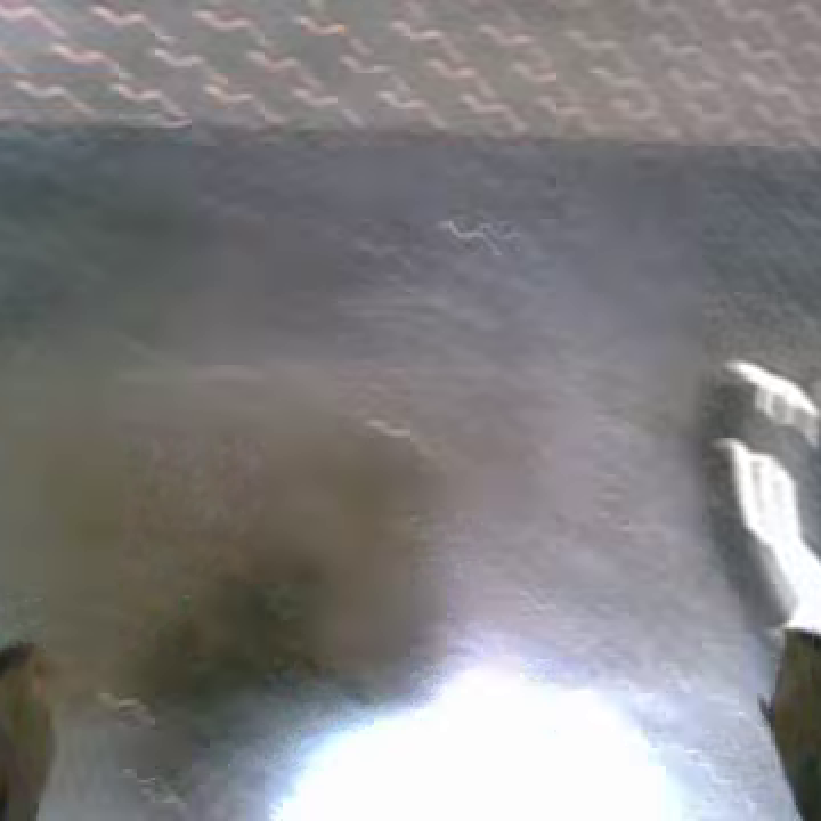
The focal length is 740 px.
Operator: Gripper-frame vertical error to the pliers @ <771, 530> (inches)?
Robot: 2.3 down
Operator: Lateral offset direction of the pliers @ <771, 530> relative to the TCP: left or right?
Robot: right
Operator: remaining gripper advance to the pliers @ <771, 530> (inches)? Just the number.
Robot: 4.8
